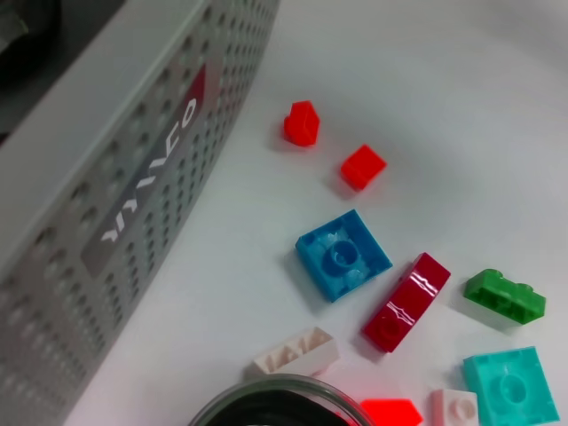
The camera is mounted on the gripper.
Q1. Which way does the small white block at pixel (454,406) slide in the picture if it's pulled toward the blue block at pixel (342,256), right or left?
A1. left

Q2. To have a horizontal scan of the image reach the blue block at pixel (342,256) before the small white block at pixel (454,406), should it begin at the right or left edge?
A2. left

